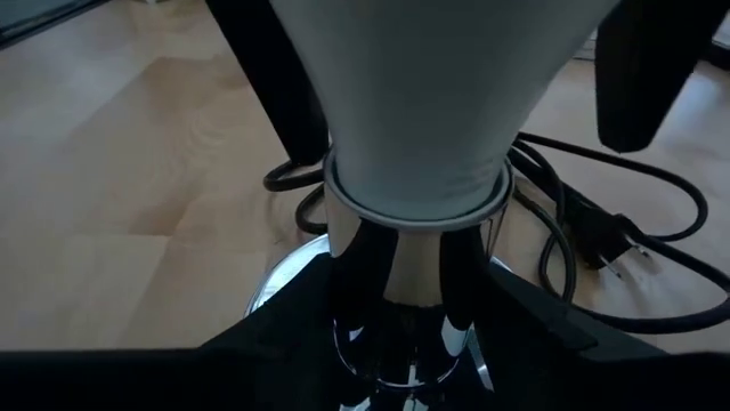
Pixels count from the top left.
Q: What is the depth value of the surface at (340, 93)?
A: around 2.3 inches
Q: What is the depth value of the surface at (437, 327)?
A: around 3.5 inches
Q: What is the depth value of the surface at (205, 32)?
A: around 15.5 inches
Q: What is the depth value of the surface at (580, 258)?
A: around 7.2 inches
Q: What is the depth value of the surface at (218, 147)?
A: around 8.6 inches
